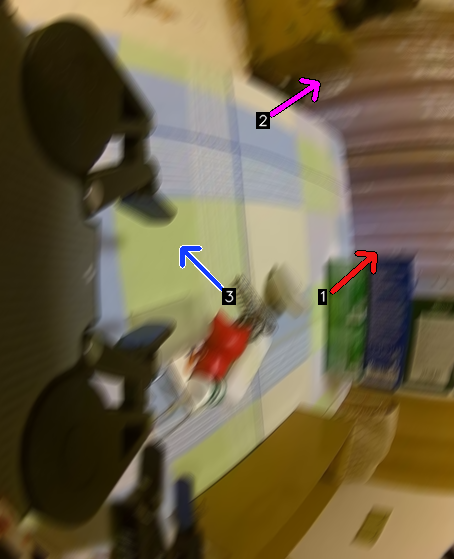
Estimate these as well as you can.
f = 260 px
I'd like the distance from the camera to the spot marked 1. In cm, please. 51.8 cm.
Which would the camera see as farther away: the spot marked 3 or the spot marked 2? The spot marked 2.
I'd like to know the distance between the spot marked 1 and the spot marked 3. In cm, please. 44.6 cm.
